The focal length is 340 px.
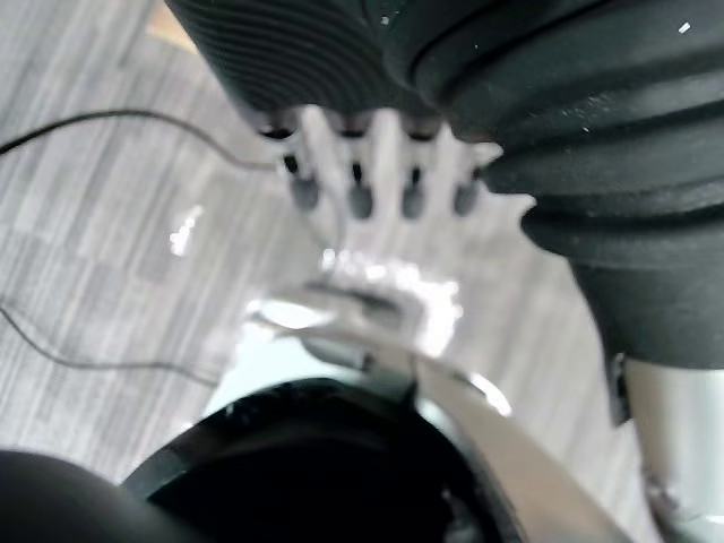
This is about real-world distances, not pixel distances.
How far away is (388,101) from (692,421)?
98 millimetres

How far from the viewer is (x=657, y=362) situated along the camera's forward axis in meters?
0.068

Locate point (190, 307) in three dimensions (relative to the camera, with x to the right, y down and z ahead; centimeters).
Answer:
(-31.5, 4.2, 59.2)

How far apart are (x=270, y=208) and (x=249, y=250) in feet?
0.267

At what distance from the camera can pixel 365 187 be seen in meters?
0.193

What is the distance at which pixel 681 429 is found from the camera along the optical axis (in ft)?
0.234

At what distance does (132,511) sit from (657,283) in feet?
0.425

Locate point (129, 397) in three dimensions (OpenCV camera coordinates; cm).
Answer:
(-42.2, 19.9, 59.4)

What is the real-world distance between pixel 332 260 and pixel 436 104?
53.9 cm

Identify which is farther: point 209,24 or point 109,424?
point 109,424

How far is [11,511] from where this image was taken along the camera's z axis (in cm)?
7.6

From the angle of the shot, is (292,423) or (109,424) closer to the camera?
(292,423)

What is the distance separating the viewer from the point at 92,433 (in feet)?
1.947

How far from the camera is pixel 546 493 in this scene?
8.1 cm

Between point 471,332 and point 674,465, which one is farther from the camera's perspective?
point 471,332

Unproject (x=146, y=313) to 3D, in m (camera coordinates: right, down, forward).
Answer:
(-0.390, 0.054, 0.590)

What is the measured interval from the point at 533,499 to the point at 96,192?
2.432ft

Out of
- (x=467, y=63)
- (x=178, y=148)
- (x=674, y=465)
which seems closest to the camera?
(x=467, y=63)

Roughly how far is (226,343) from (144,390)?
163 mm

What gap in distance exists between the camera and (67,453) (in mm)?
593

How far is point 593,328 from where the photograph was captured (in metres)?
0.629

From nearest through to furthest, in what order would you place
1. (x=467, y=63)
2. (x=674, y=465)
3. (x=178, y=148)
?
(x=467, y=63), (x=674, y=465), (x=178, y=148)

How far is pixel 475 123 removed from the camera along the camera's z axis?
6.5cm
